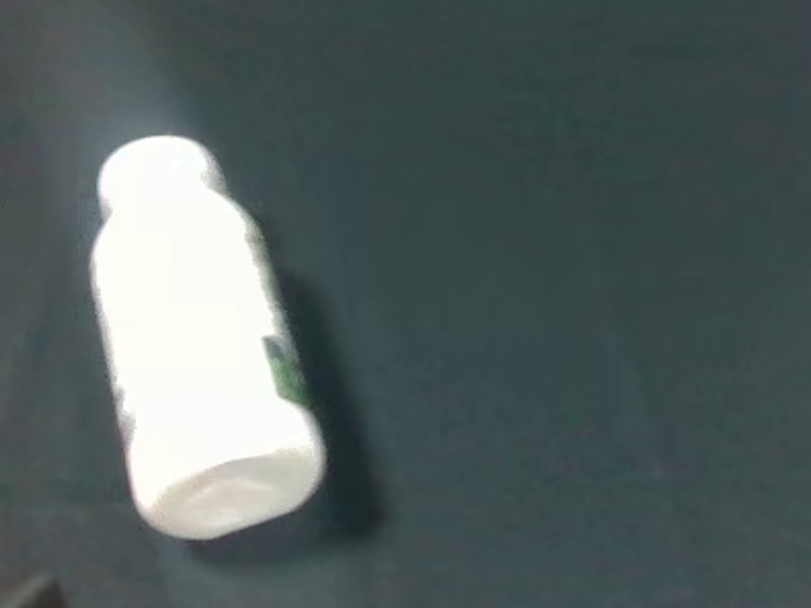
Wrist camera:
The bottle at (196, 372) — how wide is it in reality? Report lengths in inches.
2.3

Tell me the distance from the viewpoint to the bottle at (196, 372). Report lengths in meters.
0.395

